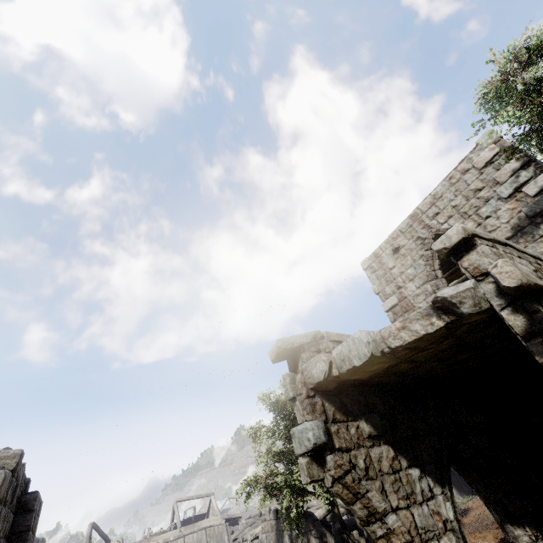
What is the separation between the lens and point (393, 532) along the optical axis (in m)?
3.76

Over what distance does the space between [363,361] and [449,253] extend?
1958 mm

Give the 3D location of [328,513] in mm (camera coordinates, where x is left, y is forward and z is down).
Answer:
(-3307, 15680, 13989)

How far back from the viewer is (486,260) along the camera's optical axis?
11.4 ft

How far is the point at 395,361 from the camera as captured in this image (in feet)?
14.8

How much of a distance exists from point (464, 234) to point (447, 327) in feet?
4.19

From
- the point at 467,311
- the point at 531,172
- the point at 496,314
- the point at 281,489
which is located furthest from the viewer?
the point at 281,489

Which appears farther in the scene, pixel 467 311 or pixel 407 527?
pixel 407 527

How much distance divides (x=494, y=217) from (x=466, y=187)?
4.51ft

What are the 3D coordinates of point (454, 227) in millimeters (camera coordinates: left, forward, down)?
(-2516, 3736, -601)

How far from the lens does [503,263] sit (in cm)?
309

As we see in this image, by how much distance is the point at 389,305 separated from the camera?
10164 millimetres

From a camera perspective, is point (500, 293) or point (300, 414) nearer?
point (500, 293)

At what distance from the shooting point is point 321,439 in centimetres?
416

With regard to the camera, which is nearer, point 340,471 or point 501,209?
point 340,471

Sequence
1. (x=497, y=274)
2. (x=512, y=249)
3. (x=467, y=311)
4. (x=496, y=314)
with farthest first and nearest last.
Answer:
(x=512, y=249) → (x=496, y=314) → (x=467, y=311) → (x=497, y=274)

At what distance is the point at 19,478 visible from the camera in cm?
593

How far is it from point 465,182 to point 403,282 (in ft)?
12.1

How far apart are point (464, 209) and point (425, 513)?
7.88 meters

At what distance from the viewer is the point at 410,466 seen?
4609mm

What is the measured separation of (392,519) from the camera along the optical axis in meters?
3.85

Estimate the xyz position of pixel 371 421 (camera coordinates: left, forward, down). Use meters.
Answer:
(-1.75, 4.77, 2.63)

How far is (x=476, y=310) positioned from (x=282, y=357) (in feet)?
10.4
